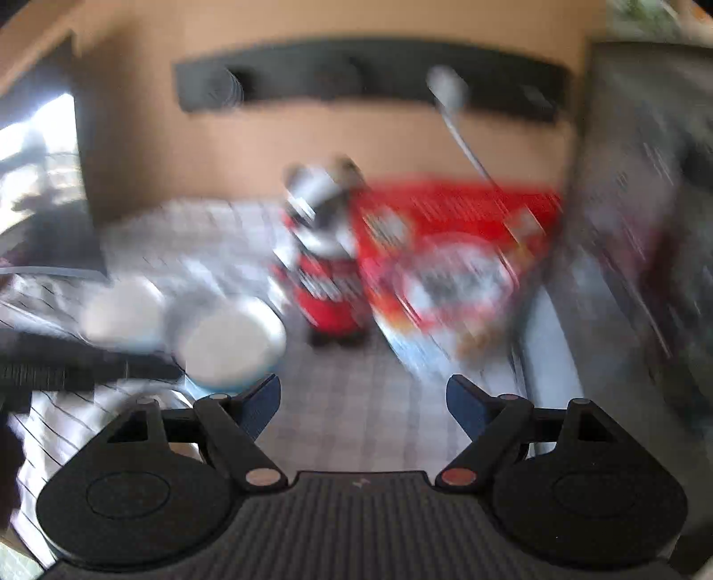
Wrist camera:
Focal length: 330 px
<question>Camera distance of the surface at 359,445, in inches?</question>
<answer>~13.7 in</answer>
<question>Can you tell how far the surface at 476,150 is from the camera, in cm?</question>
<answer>~35.1 cm</answer>
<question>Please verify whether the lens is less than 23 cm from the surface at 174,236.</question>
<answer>No</answer>
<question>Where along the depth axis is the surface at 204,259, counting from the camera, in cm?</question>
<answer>~47.3 cm</answer>
